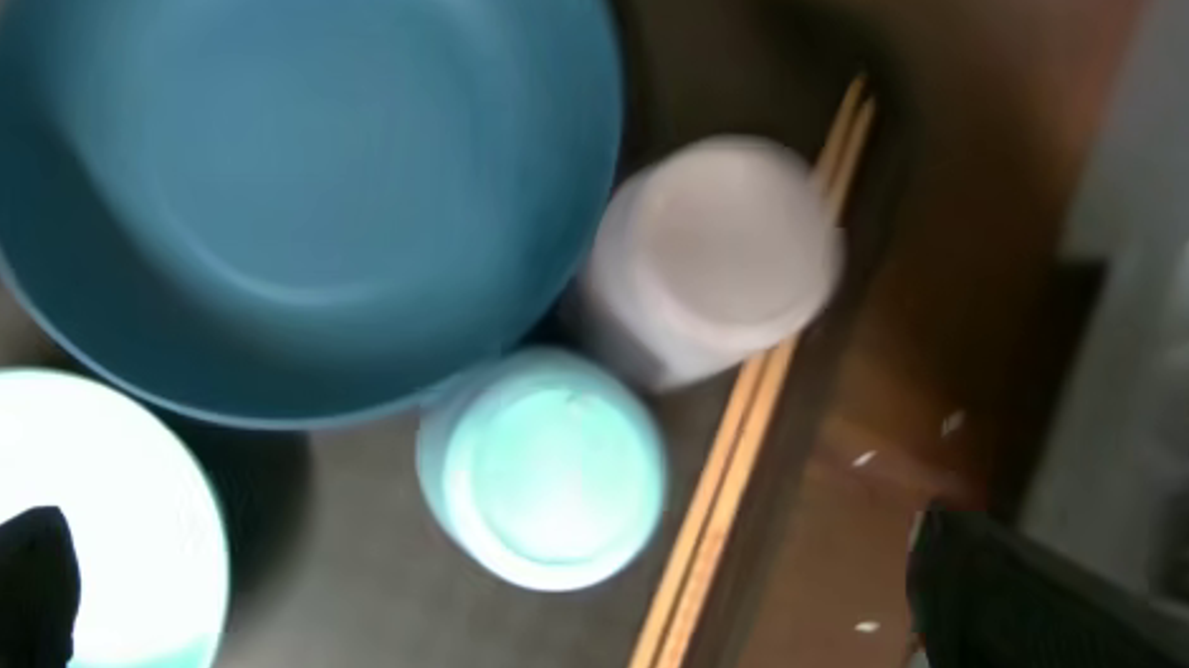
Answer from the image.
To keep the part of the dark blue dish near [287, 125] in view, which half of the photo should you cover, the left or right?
right
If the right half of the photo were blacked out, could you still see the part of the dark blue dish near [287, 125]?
yes
